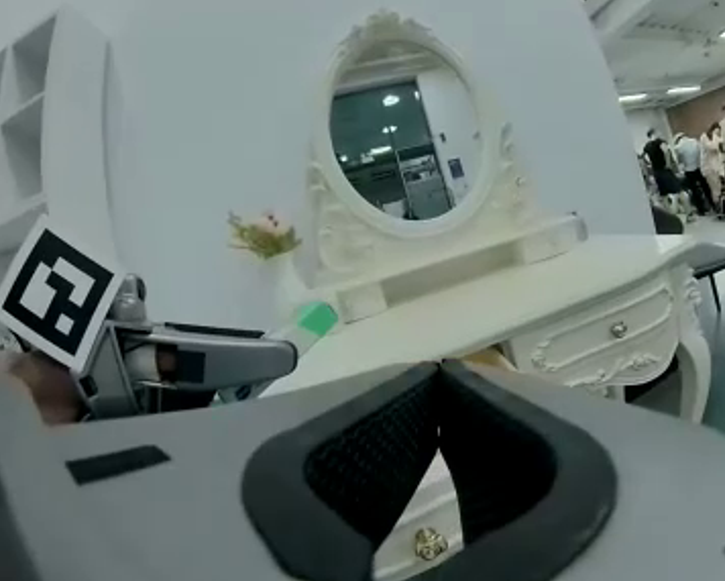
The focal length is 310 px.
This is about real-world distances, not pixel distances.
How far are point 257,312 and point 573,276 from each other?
32.22 inches

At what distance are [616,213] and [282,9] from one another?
1.340 meters

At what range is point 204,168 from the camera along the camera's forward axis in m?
0.851

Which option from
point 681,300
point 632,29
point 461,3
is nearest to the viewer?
point 681,300

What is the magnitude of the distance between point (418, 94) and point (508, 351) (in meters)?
0.763

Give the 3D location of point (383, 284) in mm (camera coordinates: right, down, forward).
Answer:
(52, -14, 778)

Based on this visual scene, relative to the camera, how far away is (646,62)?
214.2 cm

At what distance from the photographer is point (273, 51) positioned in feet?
2.536

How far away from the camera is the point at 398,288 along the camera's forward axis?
30.96 inches

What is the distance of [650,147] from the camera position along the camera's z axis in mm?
2740

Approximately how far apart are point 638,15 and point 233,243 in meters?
3.701

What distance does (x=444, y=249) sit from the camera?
809 mm

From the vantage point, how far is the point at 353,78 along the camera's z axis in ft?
2.579

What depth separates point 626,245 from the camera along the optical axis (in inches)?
21.89

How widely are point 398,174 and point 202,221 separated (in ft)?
1.933

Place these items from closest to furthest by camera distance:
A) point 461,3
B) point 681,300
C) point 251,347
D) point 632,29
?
point 251,347, point 681,300, point 461,3, point 632,29

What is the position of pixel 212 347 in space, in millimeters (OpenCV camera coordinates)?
(-93, 37, 197)

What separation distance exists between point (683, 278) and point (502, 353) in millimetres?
441

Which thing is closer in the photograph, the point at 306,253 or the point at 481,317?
the point at 481,317

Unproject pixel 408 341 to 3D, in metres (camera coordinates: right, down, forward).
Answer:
(0.078, 0.090, 0.549)

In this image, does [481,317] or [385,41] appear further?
[385,41]

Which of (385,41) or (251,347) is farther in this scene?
(385,41)

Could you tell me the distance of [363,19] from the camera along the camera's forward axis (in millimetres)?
735
